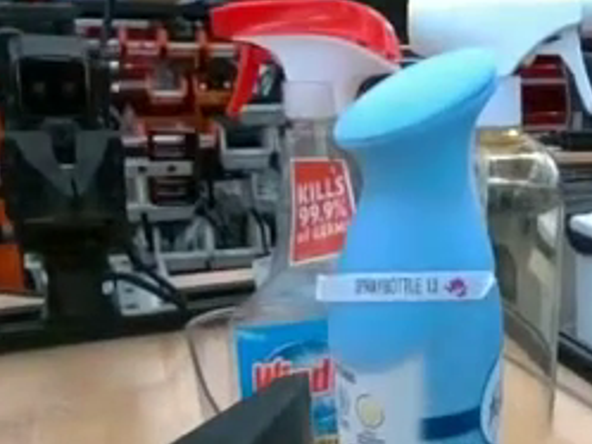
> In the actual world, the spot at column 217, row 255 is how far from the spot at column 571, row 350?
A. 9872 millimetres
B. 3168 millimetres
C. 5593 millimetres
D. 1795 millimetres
D
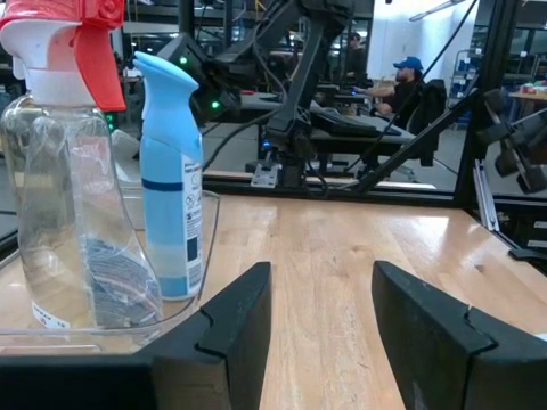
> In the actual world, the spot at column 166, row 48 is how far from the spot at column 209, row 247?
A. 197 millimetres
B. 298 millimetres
B
